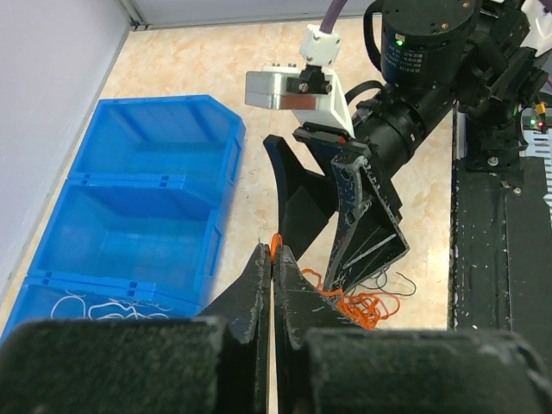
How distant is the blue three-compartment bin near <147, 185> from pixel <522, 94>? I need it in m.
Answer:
Around 0.503 m
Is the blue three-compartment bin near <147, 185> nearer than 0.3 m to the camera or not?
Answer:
Nope
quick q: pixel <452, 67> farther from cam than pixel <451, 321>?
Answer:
Nope
